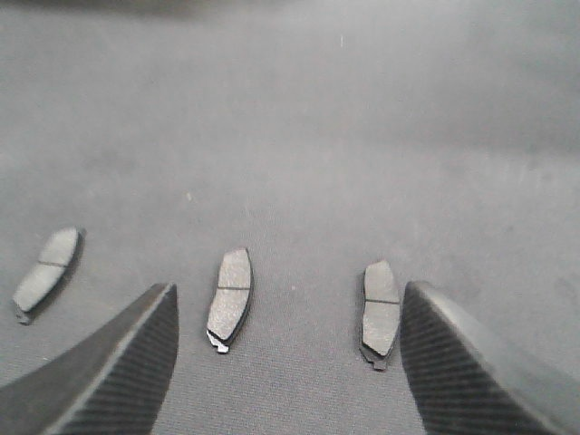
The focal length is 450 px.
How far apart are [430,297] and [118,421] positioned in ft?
0.243

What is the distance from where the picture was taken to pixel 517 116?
65.0cm

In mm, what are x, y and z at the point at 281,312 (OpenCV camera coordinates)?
(-7, 108, 444)

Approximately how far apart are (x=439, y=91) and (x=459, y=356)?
665 mm

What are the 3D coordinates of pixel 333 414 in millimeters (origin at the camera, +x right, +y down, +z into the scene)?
(38, 179, 380)

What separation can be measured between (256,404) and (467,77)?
590mm

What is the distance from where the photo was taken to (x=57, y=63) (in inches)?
29.75

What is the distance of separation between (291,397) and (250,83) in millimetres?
486

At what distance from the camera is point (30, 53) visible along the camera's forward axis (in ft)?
2.555

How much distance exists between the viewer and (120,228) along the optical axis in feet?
1.695

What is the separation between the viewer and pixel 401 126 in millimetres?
637

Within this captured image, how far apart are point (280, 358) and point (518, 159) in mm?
408

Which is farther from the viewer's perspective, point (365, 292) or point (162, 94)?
point (162, 94)

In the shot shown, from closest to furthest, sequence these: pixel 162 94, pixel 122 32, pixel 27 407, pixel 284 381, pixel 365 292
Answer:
pixel 27 407 → pixel 284 381 → pixel 365 292 → pixel 162 94 → pixel 122 32

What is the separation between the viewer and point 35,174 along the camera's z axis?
0.577 metres

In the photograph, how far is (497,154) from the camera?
59.6 cm

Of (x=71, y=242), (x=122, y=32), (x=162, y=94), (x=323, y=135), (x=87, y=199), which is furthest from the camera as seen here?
(x=122, y=32)

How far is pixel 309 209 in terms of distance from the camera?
1.750ft

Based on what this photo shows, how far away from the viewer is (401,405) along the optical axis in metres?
0.384

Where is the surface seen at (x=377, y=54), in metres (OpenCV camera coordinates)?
(0.152, -0.254, 0.767)

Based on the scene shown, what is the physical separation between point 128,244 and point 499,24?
0.758 meters

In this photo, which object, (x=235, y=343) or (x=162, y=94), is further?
(x=162, y=94)
